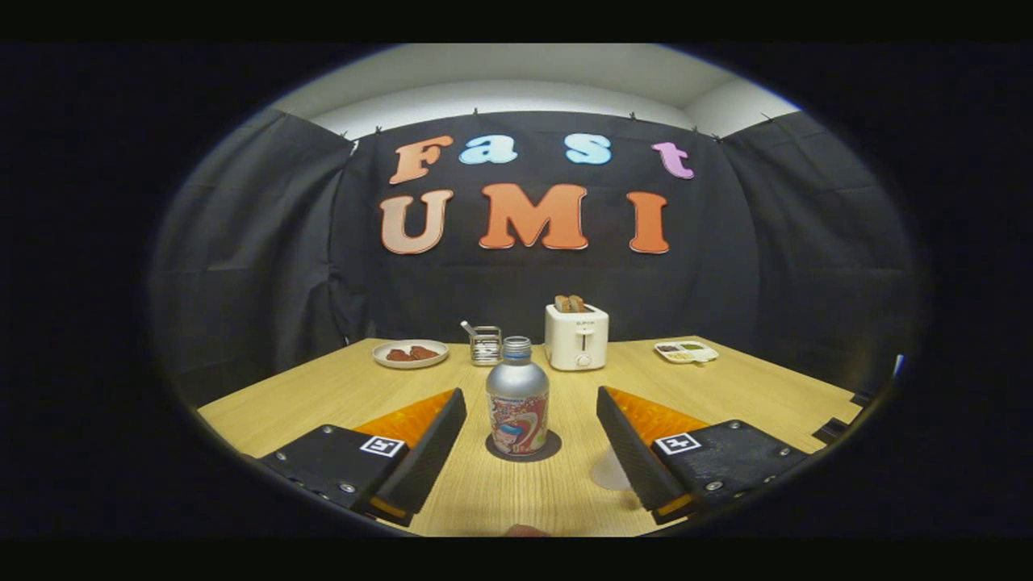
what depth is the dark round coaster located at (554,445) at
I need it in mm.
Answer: It's roughly 293 mm from the lens.
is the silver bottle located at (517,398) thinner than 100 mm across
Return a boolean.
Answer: true
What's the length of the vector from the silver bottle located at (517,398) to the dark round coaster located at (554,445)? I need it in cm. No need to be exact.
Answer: Straight line: 12 cm.
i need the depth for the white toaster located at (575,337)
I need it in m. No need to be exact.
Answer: It's roughly 0.53 m from the lens.
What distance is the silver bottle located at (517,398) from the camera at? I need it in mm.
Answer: Roughly 252 mm from the viewpoint.
